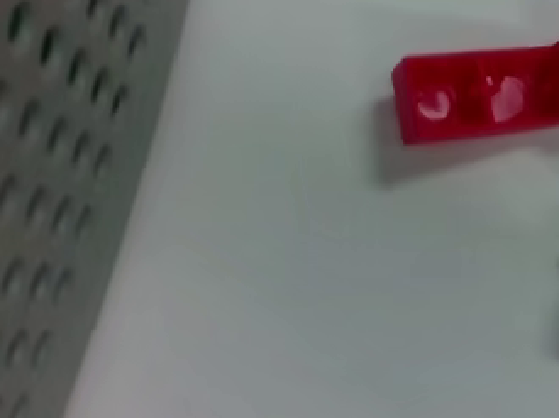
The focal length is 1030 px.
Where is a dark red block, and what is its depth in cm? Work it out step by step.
Pixel: (473, 93)
Opposite edges: (520, 50), (533, 129)
Apparent size = √((533 - 520)² + (129 - 50)²) = 80 px
Physical size ≈ 1.6 cm
Distance = focal length × physical size / apparent size = 1030 × 1.6 / 80 = 20.6 cm
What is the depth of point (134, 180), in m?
0.19
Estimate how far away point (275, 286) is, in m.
0.20
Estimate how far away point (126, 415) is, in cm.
19.7
